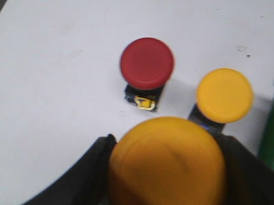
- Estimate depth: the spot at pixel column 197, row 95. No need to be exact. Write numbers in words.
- Twenty-one centimetres
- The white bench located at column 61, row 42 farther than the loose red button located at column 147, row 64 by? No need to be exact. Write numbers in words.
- Nine centimetres
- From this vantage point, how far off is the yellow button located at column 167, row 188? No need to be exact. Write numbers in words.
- Ten centimetres
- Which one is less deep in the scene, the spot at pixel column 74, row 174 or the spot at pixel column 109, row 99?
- The spot at pixel column 74, row 174
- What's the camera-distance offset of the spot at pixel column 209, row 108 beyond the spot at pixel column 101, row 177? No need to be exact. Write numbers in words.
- Ten centimetres
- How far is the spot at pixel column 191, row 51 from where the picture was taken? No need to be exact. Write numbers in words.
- Twenty-nine centimetres
